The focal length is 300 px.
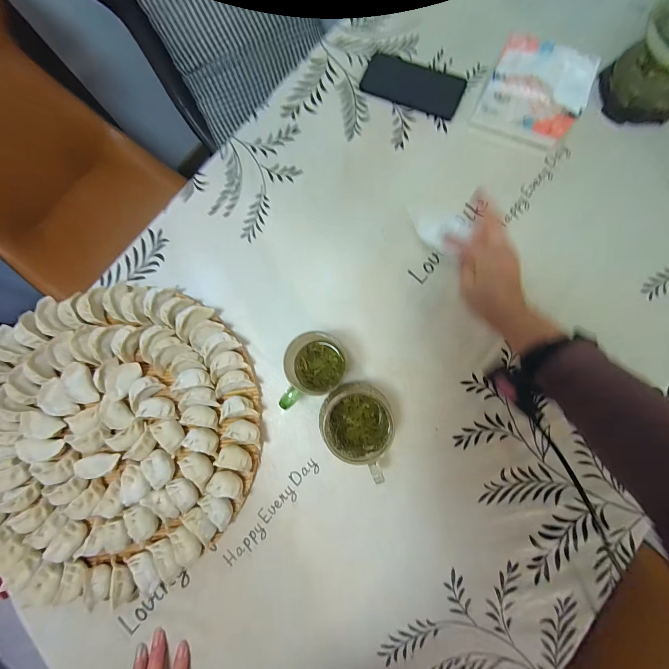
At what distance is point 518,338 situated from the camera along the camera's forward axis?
0.325 meters

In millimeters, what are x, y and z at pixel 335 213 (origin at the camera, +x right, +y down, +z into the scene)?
(2, -186, 462)

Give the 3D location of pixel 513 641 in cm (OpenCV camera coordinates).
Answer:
(22.4, 38.2, 37.6)

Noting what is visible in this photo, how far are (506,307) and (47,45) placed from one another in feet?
4.193

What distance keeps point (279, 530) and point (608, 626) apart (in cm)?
48.7

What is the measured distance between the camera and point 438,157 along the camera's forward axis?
0.473 m

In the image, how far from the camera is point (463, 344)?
1.380 ft

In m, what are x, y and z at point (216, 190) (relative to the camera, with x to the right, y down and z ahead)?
(-0.185, -0.226, 0.474)

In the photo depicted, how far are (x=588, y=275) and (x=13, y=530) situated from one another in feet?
2.978

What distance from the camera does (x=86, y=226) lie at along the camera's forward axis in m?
0.914

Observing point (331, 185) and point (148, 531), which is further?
point (331, 185)

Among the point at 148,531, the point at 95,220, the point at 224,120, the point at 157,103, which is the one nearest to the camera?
the point at 148,531

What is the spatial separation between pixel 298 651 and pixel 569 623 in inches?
13.43

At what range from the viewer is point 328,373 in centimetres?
39.8

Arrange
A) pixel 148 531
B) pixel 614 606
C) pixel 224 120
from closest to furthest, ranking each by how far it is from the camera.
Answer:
1. pixel 148 531
2. pixel 614 606
3. pixel 224 120

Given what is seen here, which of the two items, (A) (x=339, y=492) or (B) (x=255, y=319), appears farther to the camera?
(B) (x=255, y=319)

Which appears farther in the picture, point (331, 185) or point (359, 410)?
point (331, 185)

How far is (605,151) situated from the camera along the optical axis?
50.3 cm

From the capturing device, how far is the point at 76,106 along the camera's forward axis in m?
0.777

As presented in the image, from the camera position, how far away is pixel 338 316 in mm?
438

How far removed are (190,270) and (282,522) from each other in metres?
0.384

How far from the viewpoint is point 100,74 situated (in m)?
0.914

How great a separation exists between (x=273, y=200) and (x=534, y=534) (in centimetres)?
59.1
